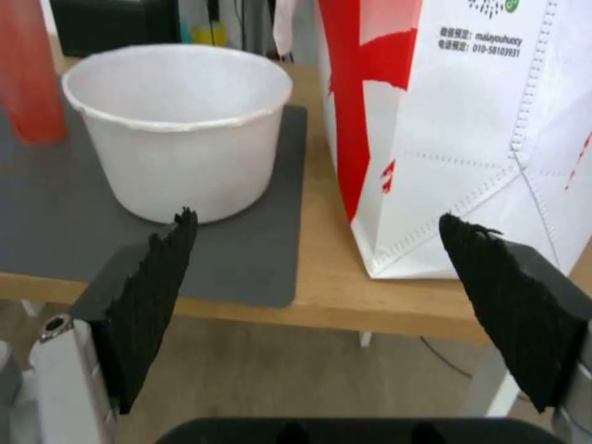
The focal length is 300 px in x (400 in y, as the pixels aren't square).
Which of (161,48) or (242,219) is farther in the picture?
(161,48)

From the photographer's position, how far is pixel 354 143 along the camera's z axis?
0.893ft

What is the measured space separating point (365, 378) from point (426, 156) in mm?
1078

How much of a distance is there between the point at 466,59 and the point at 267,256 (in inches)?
8.05

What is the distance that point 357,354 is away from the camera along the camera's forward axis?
1.238 meters

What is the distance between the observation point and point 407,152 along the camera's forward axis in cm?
23.5

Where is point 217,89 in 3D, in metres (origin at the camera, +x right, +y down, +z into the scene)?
(-0.116, -0.144, 0.437)

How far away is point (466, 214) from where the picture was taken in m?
0.249

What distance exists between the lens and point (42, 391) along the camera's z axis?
0.199 ft

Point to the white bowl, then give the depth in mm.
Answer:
[179,129], 242 mm

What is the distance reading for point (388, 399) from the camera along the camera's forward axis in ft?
3.707

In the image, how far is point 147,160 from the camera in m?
0.261

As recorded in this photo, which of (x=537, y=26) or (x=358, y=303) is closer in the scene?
(x=537, y=26)

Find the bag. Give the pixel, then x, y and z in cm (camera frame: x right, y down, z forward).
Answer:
[468,136], at (13.0, -4.8, 22.7)

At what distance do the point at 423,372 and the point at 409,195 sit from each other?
3.818 ft

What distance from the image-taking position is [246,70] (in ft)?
1.352

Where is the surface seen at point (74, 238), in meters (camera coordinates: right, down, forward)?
(-0.227, 0.013, 0.302)

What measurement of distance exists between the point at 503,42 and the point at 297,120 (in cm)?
35.8

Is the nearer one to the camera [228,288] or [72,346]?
[72,346]
